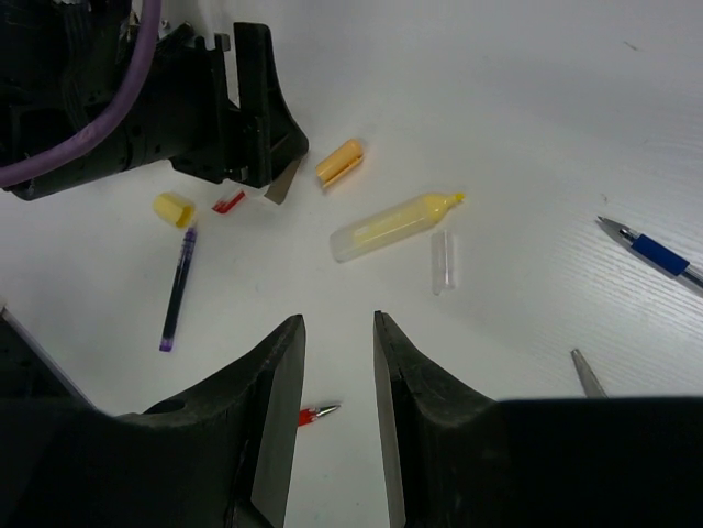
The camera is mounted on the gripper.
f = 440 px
With a tolerance of 40 mm, is the gripper pointed at the orange cap near (347, 156)?
Answer: no
How far off are the gripper fingertips from the blue rubber grip? Reply in plain English.
Answer: Close to 206 mm.
Work out how far the gripper fingertips are from the scissors. Reply in plain English.
Answer: approx 184 mm
Project the fingertip-to-pale yellowish tube vector onto the approach axis: how long is it? Reply in plain English.
Answer: That'd be 146 mm.
How far forward, along the gripper's axis, is the orange cap near (347, 156) from the tips of the jaws? Reply in plain English.
Answer: Still 199 mm.
